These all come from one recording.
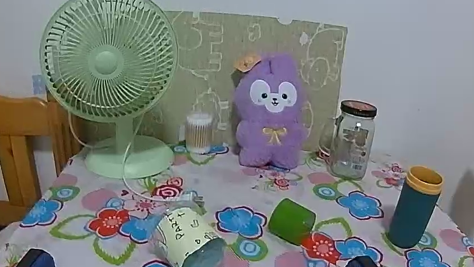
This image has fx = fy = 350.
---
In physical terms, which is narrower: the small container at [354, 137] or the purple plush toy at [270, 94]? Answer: small container
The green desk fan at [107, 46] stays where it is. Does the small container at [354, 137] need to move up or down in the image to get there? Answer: up
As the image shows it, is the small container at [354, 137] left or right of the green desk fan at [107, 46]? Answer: right
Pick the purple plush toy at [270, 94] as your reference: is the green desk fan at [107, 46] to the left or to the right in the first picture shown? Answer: left
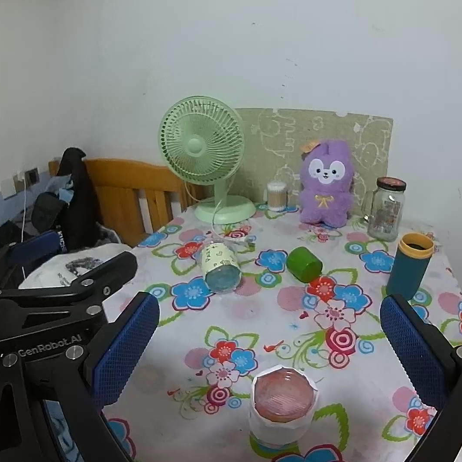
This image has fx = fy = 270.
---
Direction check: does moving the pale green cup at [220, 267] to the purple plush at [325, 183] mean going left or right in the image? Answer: right
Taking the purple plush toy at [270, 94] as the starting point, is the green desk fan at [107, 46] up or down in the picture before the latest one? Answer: up
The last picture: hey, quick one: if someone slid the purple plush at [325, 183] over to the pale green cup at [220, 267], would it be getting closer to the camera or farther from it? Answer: closer
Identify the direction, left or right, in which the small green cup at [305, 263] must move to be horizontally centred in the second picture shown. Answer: left
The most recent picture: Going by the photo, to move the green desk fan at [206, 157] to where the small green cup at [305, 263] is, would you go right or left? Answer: right
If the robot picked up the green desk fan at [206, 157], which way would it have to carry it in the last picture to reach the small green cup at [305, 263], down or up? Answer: down
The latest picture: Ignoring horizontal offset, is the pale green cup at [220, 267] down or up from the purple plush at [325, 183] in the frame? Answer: down
